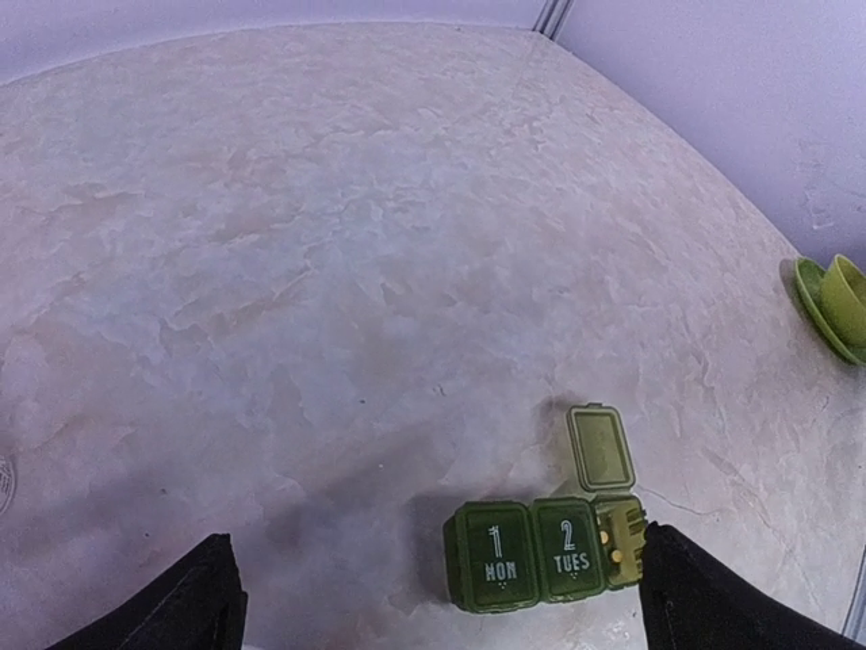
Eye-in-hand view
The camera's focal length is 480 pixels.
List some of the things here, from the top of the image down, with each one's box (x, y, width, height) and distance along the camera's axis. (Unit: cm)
green saucer: [796, 257, 70, 109]; 42.4 cm
green pill organizer: [444, 404, 203, 209]; 15.2 cm

